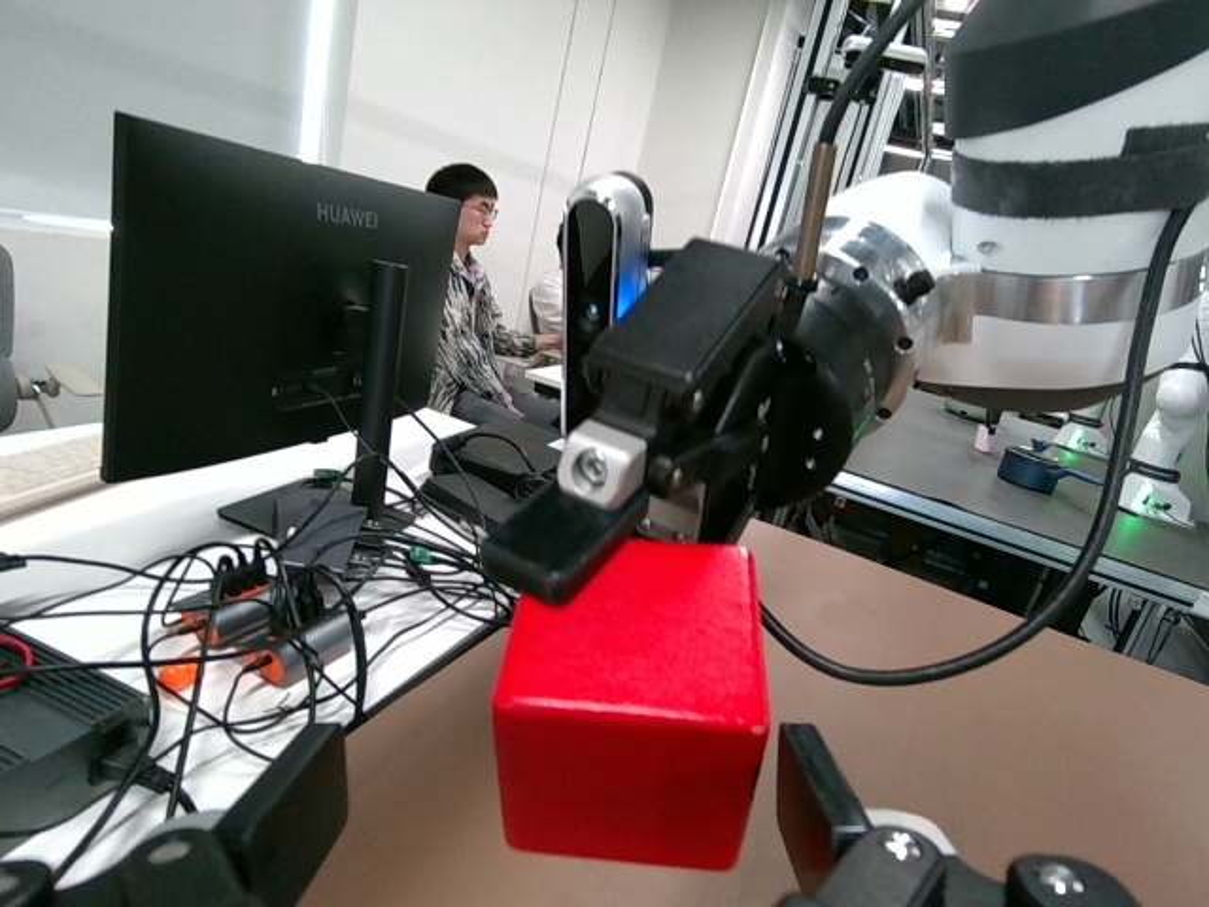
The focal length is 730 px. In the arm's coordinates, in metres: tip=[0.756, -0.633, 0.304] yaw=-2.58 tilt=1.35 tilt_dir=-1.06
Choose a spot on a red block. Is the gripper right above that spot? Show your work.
Red block: pixel (635, 698)
Spot straight below the gripper: below the image
Gap right in the image ≈ 0.015 m
Gap up in the image ≈ 0.008 m
Image right, in the arm's axes = (cos(yaw), sin(yaw)) = (cos(-2.58), sin(-2.58)) = (-0.846, -0.533)
Image up, in the arm's axes = (-sin(yaw), cos(yaw)) = (0.533, -0.846)
Move = gap right × image right + gap up × image up = 0.015 × (-0.846, -0.533) + 0.008 × (0.533, -0.846) = (-0.008, -0.015) m
New position = tip + move = (0.756, -0.633) + (-0.008, -0.015) = (0.748, -0.648) m
Length of the move = √((-0.008)² + (-0.015)²) = 0.017 m
Lined up (within 0.02 m)? 0.017 < 0.02, so yes
